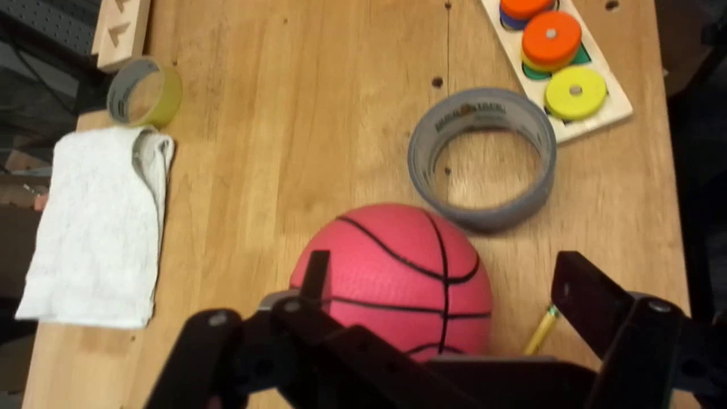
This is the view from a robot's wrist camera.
> Using depth, how far is the surface at (x=6, y=213) from the white cloth seen at (x=101, y=226), in cm? A rough figure will do. Use a full sentence.
The white cloth seen at (x=101, y=226) lies at a distance from the surface at (x=6, y=213) of about 49 cm.
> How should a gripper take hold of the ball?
It should grasp the ball evenly on opposite sides so that it does not roll away.
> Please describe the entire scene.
A wooden table holds a pinkish-red basketball, partly hidden by the black gripper, with a roll of grey tape beyond it. A folded white cloth and a roll of clear yellowish tape lie towards the left. A wooden toy with colourful discs is at the upper right, and a thin yellow object lies near the ball.
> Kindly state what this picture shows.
The picture shows a black gripper above a wooden table bearing a ball, two rolls of tape, a white cloth and a wooden toy with coloured discs.
> How far off is the surface at (x=471, y=85) from the surface at (x=181, y=163), in cm? A rough figure will do. Use a full sentence.
The surface at (x=181, y=163) and the surface at (x=471, y=85) are 29 cm apart.
> How much distance separates the camera from the white cloth seen at (x=101, y=226), in cm? A rough figure will do. Use a full sentence.
Relative to the camera, the white cloth seen at (x=101, y=226) sits at a depth of 43 cm.
